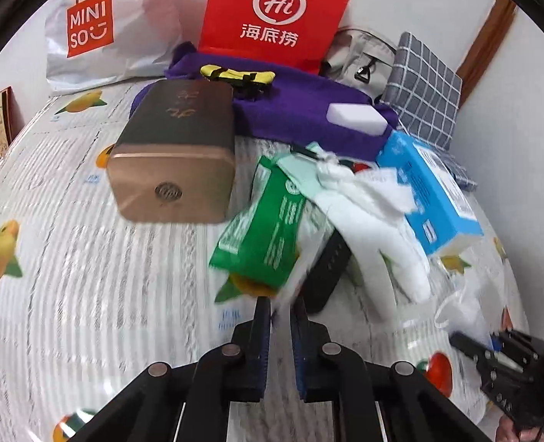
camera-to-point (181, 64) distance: 10.9 inches
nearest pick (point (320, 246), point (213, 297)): point (213, 297)
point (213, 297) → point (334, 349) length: 3.6 inches
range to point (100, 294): 4.6 inches
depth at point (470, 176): 16.0 inches
